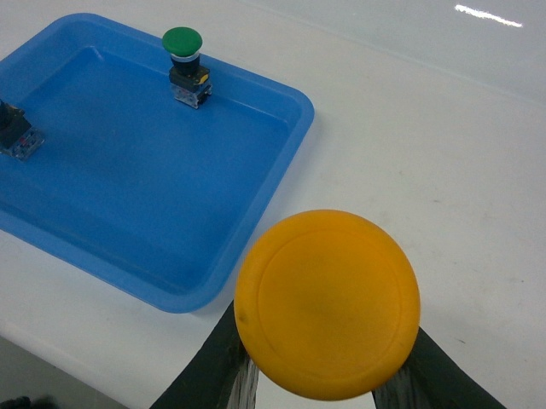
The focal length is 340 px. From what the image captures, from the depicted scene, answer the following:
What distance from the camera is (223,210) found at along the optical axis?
0.33 meters

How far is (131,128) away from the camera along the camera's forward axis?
369 mm

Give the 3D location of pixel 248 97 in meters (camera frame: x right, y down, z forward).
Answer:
(-0.034, -0.130, 0.387)

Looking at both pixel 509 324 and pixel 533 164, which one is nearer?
pixel 509 324

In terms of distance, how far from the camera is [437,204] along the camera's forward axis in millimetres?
357

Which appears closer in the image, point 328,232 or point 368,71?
point 328,232

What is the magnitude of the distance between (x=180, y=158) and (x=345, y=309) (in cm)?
31.8

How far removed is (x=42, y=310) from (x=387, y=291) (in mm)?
309

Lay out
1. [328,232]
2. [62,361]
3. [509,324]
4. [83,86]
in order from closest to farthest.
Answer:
[328,232], [62,361], [509,324], [83,86]

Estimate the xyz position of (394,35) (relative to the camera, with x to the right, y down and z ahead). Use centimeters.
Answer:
(16.1, -24.5, 46.8)

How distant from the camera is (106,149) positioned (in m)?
0.35

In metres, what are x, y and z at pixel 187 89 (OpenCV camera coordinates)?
(-0.098, -0.131, 0.364)

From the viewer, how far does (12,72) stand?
1.193ft

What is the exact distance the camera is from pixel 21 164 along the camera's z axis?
33.8cm

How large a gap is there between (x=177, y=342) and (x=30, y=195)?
0.20m

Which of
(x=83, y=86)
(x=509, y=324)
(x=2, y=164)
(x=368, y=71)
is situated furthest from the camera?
(x=368, y=71)

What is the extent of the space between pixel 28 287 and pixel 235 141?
232mm

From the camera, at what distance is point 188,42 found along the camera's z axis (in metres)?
0.33

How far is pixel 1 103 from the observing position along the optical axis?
0.982ft

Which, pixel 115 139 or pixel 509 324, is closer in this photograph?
pixel 509 324

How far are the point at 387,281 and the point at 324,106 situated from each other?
0.37m

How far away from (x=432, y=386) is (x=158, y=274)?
10.65 inches

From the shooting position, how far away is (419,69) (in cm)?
46.0
